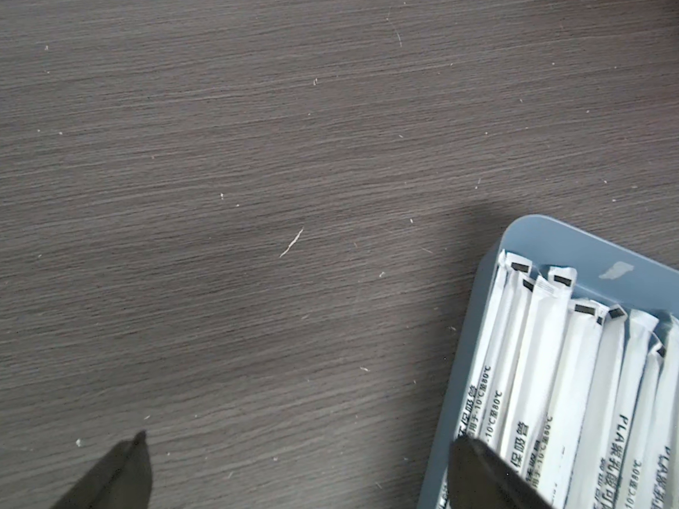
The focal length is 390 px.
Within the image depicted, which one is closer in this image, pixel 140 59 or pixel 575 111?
pixel 140 59

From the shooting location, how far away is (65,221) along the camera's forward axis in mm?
227

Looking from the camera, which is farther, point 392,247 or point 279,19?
point 279,19

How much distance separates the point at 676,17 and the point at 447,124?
0.843 ft

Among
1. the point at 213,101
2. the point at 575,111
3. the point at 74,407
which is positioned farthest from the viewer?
the point at 575,111

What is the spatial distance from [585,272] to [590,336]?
37mm

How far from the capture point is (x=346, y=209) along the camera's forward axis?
0.874 ft

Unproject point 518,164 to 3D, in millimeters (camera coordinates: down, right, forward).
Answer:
(-62, 127, 304)

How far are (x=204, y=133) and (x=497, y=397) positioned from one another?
0.240 m

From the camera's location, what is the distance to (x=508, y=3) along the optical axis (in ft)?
1.175

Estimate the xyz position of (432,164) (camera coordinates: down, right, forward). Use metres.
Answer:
(-0.061, 0.064, 0.290)

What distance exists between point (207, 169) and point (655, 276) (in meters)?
0.280

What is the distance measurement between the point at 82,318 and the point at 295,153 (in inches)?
6.63

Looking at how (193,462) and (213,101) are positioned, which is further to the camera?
(213,101)

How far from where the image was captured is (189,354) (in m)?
0.219

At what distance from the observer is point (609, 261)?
10.03 inches

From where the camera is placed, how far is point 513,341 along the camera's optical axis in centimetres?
24.3

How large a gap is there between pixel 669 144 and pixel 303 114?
28.3cm

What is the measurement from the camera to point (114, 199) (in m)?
0.238

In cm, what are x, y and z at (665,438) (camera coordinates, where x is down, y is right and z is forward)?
(9.6, 17.9, 24.6)

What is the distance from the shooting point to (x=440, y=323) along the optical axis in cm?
25.4

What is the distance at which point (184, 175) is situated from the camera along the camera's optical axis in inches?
9.93

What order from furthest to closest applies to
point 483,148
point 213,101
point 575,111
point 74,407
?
point 575,111
point 483,148
point 213,101
point 74,407
